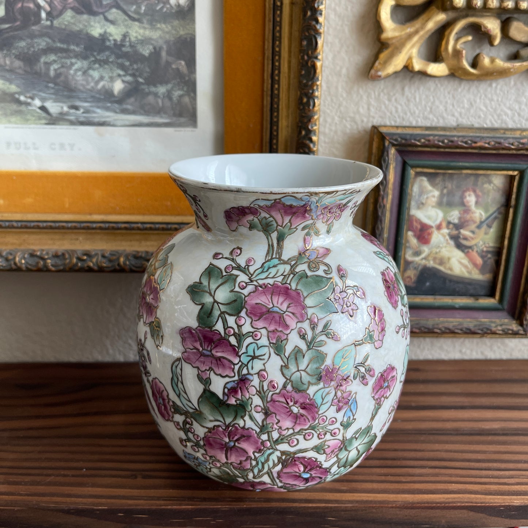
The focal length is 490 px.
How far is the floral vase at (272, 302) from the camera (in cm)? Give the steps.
Edges: (272, 153), (272, 490)
Physical size: about 25.5 cm
Apparent size = 490 - 153 = 337 px
Depth = focal length * physical size / apparent size = 490 * 25.5 / 337 = 37.1 cm
